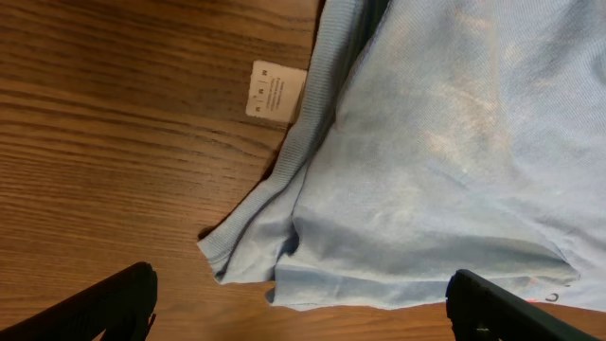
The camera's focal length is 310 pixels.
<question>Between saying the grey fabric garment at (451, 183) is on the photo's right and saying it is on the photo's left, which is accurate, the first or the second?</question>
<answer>the first</answer>
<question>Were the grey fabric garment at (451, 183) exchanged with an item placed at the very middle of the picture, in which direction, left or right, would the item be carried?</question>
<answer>right</answer>
